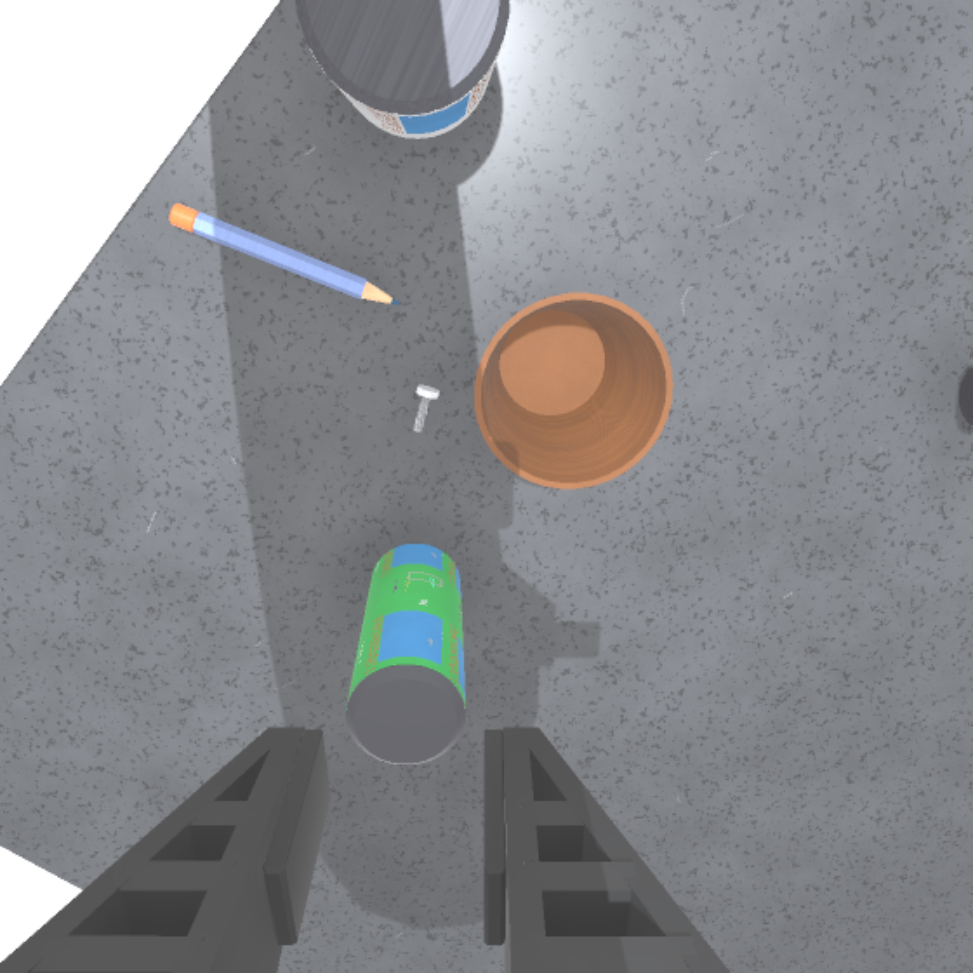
(1) What is the forward (approach-axis) distance from the jaw tips to the can at <409, 659>? Round it. Tell me briefly.
Solution: Approximately 19cm.
(2) Range to the can at <407, 58>? Round it. Tell me briefly.
Solution: Somewhere near 26cm.
(3) The pencil at <275, 254>: lateral and vertical shift needed to align the TCP? Round it. Tell me briefly.
Solution: Translate 10cm to the left and 2cm up.
